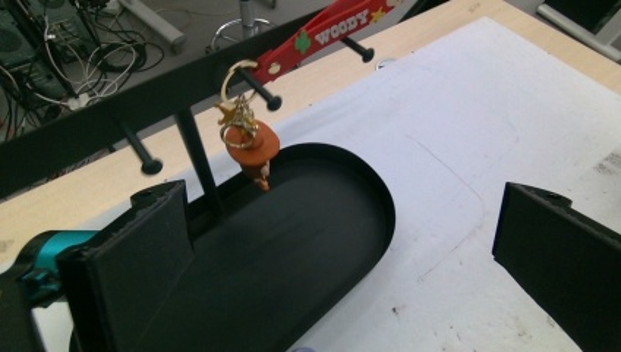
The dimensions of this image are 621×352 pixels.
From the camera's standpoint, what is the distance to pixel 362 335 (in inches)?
10.72

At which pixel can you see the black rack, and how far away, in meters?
(183, 88), 0.165 meters

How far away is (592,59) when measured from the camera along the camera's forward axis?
553 mm

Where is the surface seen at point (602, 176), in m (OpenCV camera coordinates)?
(0.372, 0.002, 0.399)

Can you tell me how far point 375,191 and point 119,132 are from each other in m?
0.25

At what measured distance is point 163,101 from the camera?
162mm

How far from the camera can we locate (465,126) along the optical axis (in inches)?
16.90

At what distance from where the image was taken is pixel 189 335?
0.852 ft

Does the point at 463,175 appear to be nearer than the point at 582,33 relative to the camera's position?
Yes

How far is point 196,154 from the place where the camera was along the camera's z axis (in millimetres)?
227

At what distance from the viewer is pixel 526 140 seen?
0.42m

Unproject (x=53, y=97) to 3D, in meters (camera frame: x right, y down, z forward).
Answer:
(-0.949, -0.288, 1.166)

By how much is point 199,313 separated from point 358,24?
25.4 cm

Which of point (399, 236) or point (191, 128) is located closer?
point (191, 128)

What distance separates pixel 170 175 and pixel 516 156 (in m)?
0.43

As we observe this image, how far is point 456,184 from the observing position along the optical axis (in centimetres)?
37.3

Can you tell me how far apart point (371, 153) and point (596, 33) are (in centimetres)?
208.9

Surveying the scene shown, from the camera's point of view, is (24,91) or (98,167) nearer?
(98,167)
